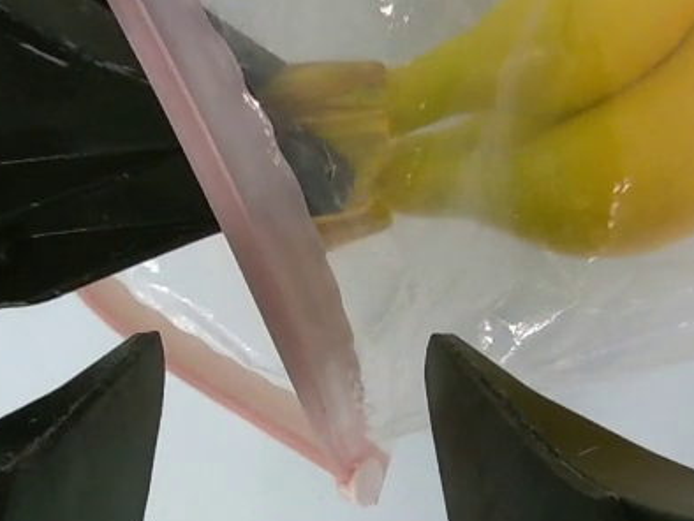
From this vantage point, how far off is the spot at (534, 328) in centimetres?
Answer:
29.6
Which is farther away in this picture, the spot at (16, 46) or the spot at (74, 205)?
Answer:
spot at (74, 205)
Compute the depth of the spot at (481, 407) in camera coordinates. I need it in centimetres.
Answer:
11.7
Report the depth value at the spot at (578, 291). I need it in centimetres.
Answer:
29.0
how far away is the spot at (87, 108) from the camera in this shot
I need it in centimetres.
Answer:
12.2
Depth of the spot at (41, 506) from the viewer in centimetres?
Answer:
8.4
